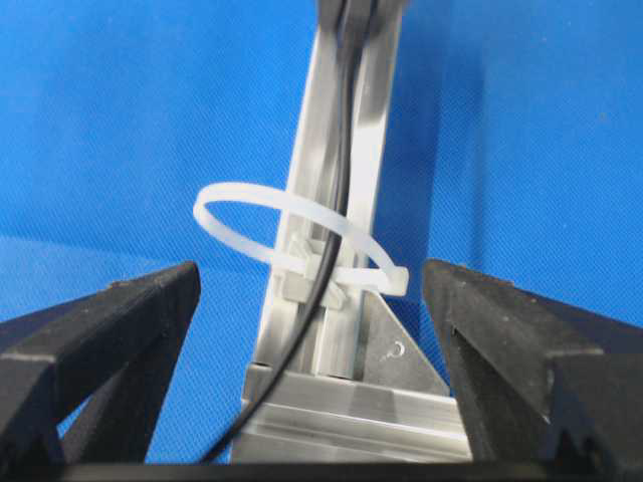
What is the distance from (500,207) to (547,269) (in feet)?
0.093

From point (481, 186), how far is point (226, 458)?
0.439 ft

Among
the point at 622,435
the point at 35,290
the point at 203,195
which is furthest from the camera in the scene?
the point at 35,290

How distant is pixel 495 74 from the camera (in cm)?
26.4

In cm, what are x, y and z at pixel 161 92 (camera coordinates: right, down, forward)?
(-6.0, -6.1, 25.2)

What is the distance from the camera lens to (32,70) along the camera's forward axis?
0.831 feet

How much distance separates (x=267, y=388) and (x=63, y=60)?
158mm

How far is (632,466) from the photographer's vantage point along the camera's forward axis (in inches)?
2.50

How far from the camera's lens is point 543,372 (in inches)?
3.43

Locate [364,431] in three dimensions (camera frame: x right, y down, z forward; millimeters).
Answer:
(13, 52, 188)

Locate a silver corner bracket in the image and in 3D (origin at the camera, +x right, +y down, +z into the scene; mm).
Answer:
[402, 351], at (26, 31, 197)

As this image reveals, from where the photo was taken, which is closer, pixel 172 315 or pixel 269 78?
pixel 172 315

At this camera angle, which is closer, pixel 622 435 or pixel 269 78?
pixel 622 435

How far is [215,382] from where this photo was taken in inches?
8.46

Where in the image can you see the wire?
[342,151]

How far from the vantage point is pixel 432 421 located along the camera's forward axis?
0.614 ft

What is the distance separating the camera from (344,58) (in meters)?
0.226

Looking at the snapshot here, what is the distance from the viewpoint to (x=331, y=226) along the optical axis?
0.512 feet

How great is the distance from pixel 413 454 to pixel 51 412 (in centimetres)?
12.6
